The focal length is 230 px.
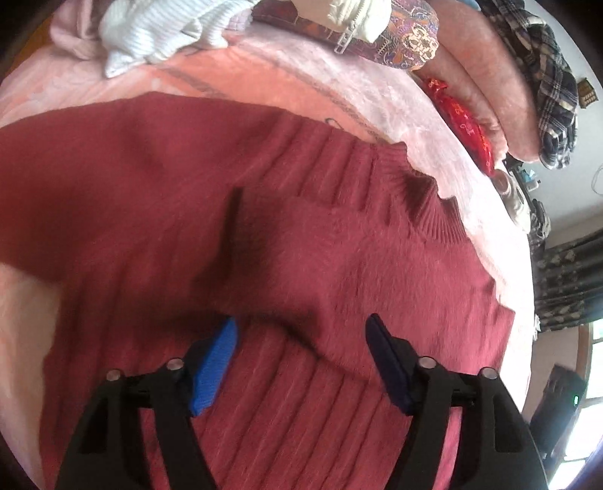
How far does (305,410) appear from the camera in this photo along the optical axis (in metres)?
0.120

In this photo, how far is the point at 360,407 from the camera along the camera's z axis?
0.446 feet

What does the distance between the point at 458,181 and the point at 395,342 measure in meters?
0.367

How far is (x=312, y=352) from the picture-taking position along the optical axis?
131 millimetres

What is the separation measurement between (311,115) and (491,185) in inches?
21.03

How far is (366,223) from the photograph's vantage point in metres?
0.172

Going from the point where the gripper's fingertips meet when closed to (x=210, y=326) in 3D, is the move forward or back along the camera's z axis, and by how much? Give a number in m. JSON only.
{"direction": "back", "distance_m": 0.019}

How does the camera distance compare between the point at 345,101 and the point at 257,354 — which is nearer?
the point at 257,354

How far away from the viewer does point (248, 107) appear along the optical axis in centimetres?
15.7

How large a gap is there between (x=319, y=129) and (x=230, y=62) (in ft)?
0.463

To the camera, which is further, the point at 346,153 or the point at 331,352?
the point at 346,153

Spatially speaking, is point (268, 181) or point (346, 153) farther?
point (346, 153)

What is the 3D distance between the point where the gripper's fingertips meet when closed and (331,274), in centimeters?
3.6

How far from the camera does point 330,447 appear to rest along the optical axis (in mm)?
119

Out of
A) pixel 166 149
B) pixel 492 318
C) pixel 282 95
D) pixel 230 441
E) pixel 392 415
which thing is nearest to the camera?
pixel 230 441

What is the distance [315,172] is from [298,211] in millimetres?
37

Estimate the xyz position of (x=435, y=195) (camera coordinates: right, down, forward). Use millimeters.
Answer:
(149, -67, 217)

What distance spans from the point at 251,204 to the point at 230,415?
0.408 feet

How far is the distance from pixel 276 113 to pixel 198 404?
7.68 inches

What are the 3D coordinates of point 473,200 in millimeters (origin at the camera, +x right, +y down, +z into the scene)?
(316, -102, 328)

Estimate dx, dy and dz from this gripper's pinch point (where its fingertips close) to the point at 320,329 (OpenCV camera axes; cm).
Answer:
(1.3, 1.0, 0.6)

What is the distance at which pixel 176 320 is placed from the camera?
10.4 cm

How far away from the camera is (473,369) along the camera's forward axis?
0.647 feet

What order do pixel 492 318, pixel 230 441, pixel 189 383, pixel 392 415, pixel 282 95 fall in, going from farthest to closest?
pixel 492 318 > pixel 282 95 > pixel 392 415 > pixel 230 441 > pixel 189 383

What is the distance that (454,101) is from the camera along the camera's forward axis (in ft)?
1.298

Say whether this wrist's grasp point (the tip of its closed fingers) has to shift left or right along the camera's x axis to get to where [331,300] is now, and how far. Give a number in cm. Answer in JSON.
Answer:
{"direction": "right", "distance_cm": 2.0}

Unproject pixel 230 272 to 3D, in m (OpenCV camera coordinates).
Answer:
(-0.038, 0.009, 0.122)
